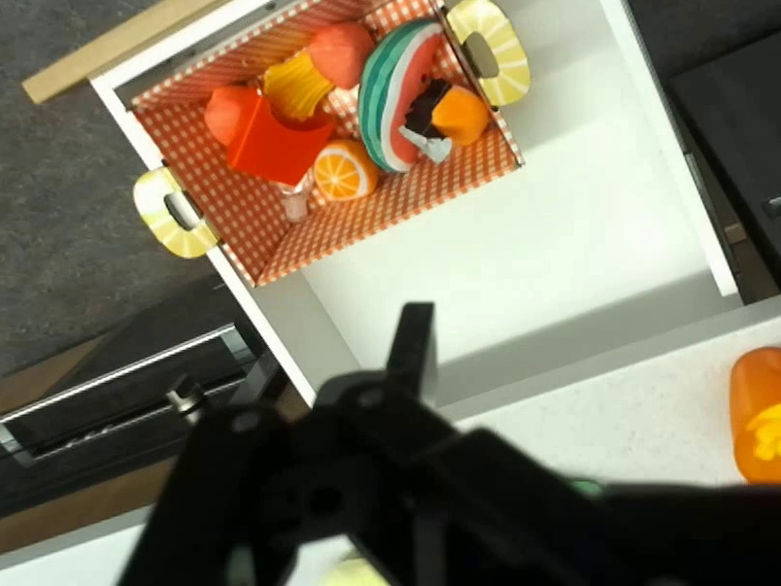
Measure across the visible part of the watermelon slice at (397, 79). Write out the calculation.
Actual span: about 12.3 cm
Edges: (378, 166), (410, 22)
Apparent span = sqrt((410 - 378)^2 + (166 - 22)^2) = 148 px
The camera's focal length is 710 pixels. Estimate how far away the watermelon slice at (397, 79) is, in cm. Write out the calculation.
Depth = focal length * actual span / apparent span = 710 * 12.3 / 148 = 59.0 cm
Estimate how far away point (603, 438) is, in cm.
55.5
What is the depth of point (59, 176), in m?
1.52
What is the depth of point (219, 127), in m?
0.59
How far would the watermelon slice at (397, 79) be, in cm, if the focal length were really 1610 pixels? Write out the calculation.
Depth = focal length * actual span / apparent span = 1610 * 12.3 / 148 = 133.8 cm
